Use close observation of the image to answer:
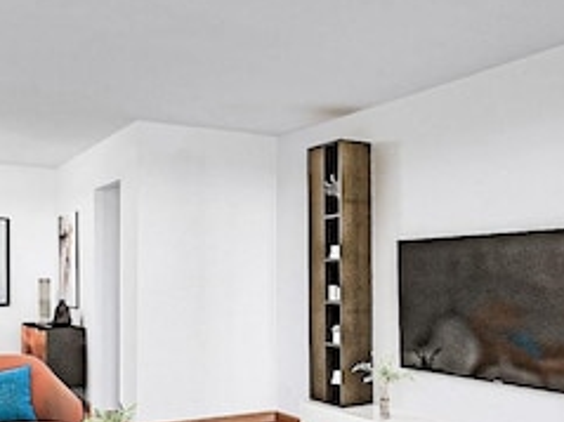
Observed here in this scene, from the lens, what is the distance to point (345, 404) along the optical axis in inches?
226

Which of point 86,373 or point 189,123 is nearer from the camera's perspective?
point 189,123

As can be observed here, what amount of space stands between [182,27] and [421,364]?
271 centimetres

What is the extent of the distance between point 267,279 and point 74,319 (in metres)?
2.47

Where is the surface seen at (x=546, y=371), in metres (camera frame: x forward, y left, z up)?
(4.12, -1.46, -0.88)

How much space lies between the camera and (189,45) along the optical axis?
173 inches

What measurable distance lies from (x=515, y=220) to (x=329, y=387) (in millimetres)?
2199

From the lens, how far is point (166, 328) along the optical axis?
6.39 meters

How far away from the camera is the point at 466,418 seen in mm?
4776

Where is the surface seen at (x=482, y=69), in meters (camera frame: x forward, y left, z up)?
(4.77, -1.24, 0.86)

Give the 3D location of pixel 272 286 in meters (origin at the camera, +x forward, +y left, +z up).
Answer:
(6.94, 0.07, -0.68)

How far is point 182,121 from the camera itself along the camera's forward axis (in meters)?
6.42

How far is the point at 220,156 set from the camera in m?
6.78

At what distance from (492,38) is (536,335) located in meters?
1.64

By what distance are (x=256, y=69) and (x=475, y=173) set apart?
151 cm

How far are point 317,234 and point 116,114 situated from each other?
5.94 ft

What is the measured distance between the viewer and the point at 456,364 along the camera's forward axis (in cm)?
484

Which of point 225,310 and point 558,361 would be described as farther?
point 225,310

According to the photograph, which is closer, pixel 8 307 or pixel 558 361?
pixel 558 361

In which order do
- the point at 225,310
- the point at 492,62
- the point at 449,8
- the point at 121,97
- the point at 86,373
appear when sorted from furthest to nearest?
the point at 86,373
the point at 225,310
the point at 121,97
the point at 492,62
the point at 449,8

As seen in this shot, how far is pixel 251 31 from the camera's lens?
13.5ft

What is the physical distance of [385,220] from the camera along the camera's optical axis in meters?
5.72

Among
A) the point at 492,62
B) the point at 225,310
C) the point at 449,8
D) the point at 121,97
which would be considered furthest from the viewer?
the point at 225,310
